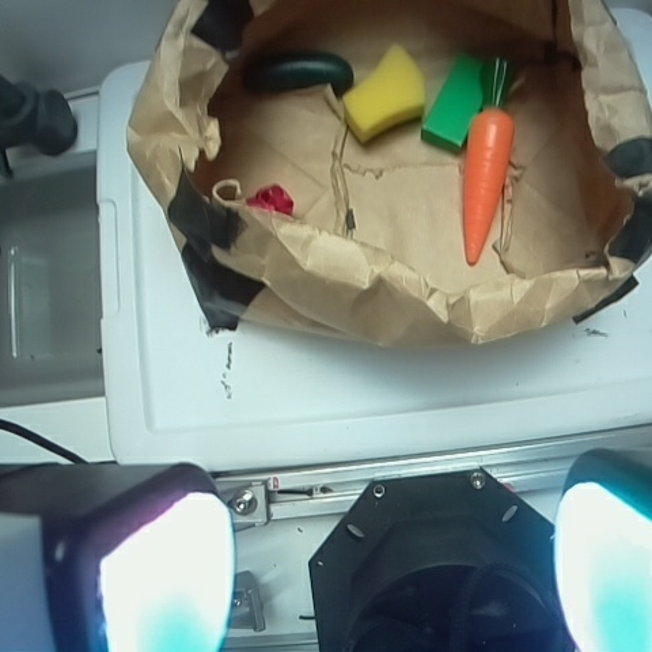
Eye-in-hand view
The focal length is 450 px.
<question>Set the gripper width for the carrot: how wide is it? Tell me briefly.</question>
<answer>About 1.0 inches across.</answer>
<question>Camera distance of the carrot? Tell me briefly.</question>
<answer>Looks like 10.5 inches.</answer>
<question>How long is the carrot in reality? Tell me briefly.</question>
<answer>Somewhere around 4.8 inches.</answer>
